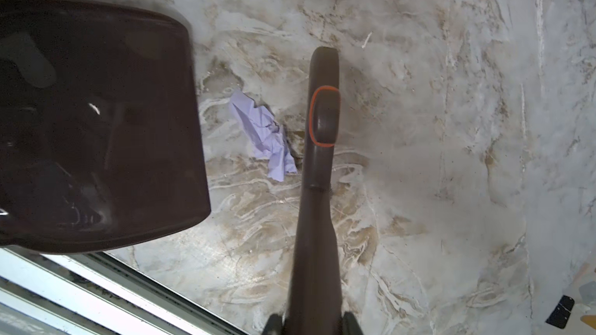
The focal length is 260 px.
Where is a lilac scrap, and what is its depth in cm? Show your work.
Location: (263, 133)
Edge pixels: (250, 140), (280, 125)
Apparent span = √((280 − 250)² + (140 − 125)²) = 34 px
Real span ≈ 3.2 cm
Distance from the camera = focal length × real span ÷ apparent span = 260 × 3.2 ÷ 34 = 24.5 cm
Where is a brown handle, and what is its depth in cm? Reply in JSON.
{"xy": [321, 189], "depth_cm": 15.3}
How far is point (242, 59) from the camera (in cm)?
24.3
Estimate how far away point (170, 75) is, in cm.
21.9
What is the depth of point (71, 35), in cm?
18.1
